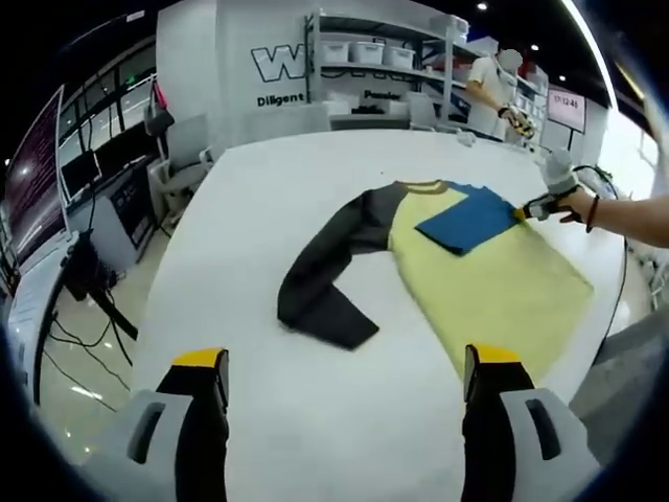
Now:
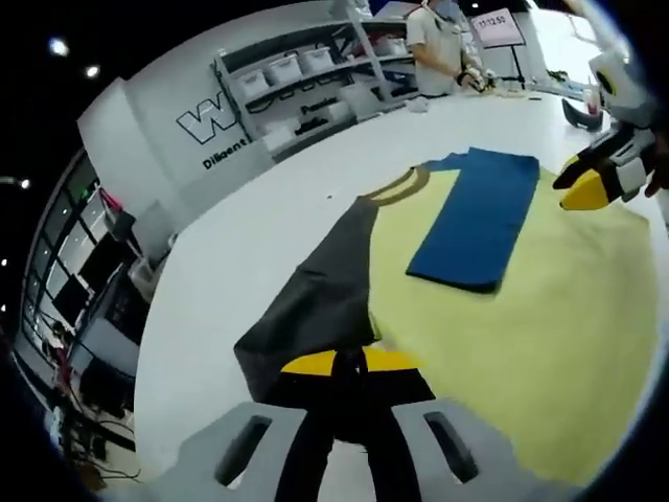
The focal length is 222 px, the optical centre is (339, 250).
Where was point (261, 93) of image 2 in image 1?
[339, 63]
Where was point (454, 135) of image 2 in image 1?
[481, 174]
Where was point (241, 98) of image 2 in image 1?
[320, 59]
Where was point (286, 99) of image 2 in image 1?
[356, 78]
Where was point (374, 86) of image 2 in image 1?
[437, 102]
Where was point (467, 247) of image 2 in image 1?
[453, 231]
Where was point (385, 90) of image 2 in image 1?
[445, 110]
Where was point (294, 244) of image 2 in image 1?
[346, 189]
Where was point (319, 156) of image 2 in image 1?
[373, 141]
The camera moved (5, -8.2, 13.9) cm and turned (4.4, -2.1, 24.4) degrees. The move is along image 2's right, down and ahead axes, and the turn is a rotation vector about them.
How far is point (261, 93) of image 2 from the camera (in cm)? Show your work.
Same point in image 1: (339, 63)
Lens distortion: too large to triangulate
Depth by eye ~ 147.4 cm
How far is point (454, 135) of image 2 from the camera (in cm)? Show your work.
Same point in image 1: (481, 174)
Lens distortion: too large to triangulate
Depth by eye ~ 43.9 cm
